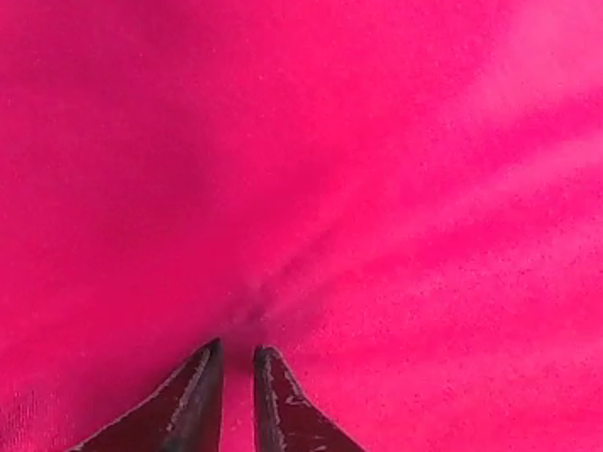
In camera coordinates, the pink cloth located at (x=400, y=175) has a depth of 15.1 cm.
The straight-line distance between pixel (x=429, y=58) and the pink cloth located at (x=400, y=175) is 2.5 cm.
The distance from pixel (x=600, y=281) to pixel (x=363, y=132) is 7.5 cm.
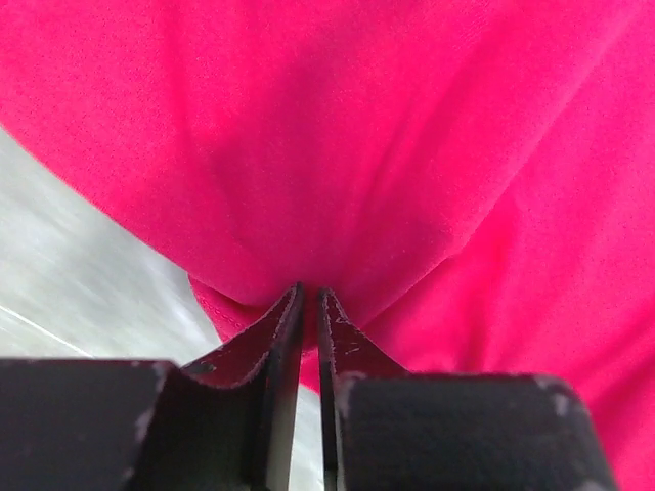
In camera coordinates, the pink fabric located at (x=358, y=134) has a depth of 13.3 cm.
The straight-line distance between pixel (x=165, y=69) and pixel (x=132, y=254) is 6.3 cm.
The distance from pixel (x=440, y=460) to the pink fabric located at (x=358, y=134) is 11.6 cm.
